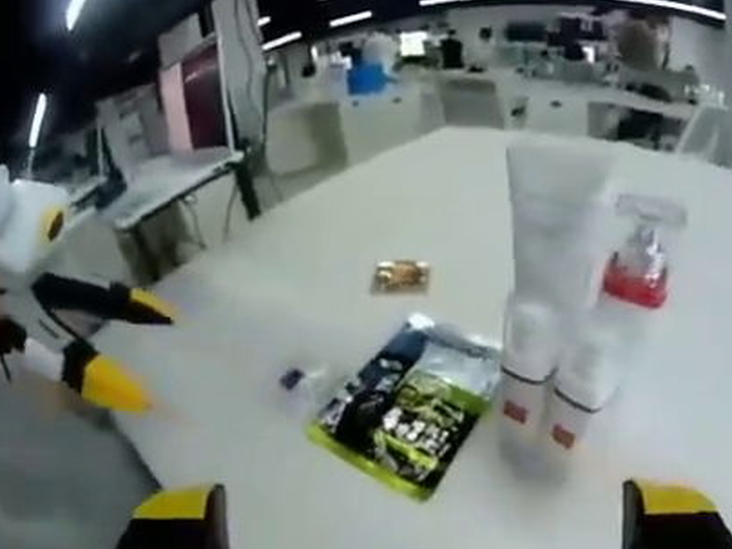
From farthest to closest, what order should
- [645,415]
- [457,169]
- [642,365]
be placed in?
[457,169] → [642,365] → [645,415]

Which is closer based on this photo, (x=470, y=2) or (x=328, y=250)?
(x=328, y=250)

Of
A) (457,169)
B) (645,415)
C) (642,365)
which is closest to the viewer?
(645,415)

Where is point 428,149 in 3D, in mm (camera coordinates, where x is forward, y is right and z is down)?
(980, 157, -336)

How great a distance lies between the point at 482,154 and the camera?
867 millimetres

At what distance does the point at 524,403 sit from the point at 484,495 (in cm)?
7.3

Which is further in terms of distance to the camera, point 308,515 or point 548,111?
point 548,111

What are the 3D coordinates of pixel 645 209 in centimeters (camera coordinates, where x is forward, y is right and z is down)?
(15.1, 13.5, -3.7)

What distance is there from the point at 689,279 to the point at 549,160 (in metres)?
0.333

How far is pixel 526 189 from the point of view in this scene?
0.192 metres

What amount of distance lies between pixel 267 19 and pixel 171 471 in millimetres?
5717

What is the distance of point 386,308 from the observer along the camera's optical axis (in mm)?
406

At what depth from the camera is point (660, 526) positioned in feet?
0.185

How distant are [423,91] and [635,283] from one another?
2735mm

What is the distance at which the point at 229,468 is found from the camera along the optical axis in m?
0.268

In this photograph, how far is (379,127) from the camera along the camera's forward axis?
9.286 ft

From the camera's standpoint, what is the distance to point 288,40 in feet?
15.180

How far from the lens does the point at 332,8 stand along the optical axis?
4362 mm

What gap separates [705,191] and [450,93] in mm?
1704

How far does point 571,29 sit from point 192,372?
4.949 m

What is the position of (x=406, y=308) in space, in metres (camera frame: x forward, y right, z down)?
(0.399, 0.042, 0.036)

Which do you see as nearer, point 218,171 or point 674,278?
point 674,278

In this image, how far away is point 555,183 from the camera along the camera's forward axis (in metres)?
0.179
